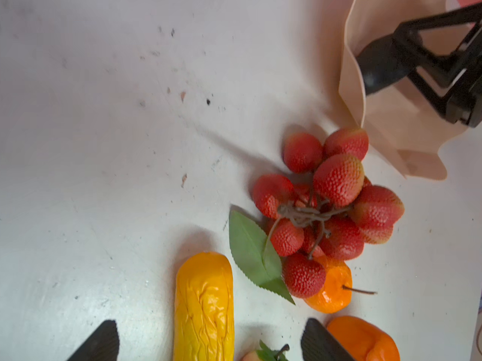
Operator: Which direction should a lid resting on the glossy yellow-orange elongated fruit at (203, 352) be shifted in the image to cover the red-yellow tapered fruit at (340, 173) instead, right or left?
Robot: right
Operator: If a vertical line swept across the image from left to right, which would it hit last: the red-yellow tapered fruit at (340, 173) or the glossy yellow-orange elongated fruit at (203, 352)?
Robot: the red-yellow tapered fruit
